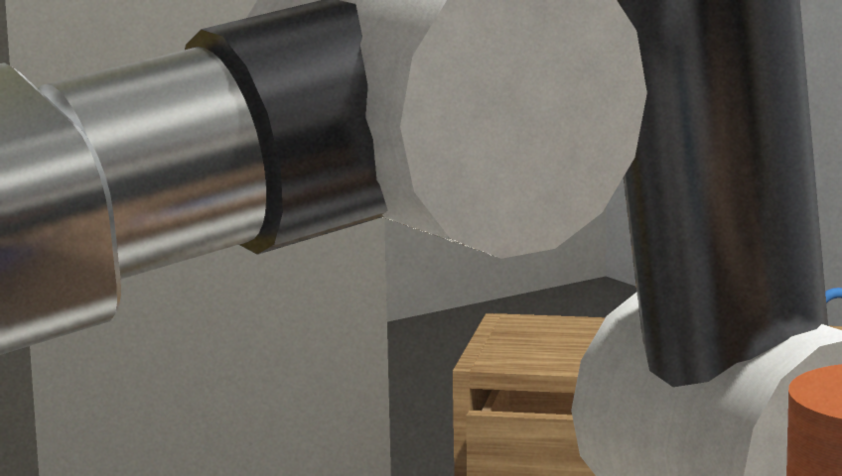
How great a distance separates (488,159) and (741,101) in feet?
0.445

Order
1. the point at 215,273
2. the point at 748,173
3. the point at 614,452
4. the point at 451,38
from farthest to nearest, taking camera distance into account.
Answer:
the point at 215,273 → the point at 614,452 → the point at 748,173 → the point at 451,38

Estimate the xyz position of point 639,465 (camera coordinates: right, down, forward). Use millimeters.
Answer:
(80, 83, 738)

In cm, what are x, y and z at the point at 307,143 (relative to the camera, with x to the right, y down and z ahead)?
(-3.2, -2.6, 56.2)

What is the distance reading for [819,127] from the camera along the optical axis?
428.4 centimetres

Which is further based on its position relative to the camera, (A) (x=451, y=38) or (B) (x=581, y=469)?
(B) (x=581, y=469)

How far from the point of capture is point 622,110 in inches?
23.57

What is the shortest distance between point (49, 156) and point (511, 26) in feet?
0.447

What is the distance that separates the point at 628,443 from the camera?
0.739 metres

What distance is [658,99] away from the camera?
68.2 cm

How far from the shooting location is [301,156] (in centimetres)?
56.1

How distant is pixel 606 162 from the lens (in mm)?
599

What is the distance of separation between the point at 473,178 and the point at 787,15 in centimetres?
16.1

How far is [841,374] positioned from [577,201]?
0.278 meters

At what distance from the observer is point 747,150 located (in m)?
0.681

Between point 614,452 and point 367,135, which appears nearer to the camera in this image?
point 367,135

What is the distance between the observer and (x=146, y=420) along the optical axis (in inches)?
73.61

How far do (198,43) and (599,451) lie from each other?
255mm

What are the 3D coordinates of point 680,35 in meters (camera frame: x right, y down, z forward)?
(0.086, -0.067, 0.669)

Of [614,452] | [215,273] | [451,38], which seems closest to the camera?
[451,38]

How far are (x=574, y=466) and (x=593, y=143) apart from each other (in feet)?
4.371

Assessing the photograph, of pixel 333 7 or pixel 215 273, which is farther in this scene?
pixel 215 273

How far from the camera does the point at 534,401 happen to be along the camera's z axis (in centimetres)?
210.7
